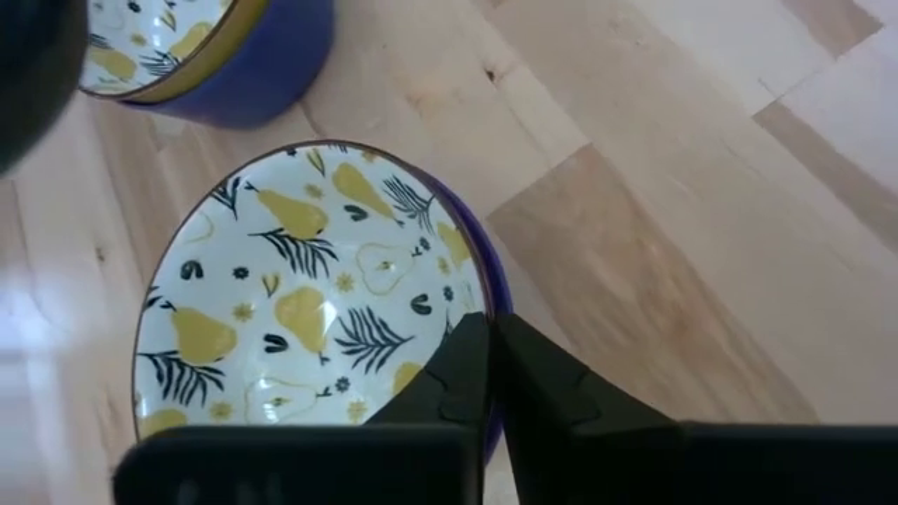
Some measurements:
the solid blue mini bowl at (257, 84) side relative to gripper (left/right): left
the pear-patterned mini bowl at (319, 282) distance (gripper tips) (mm): 71
the top bowl at (163, 41) left/right from fingers (mm; count left as positive): 159
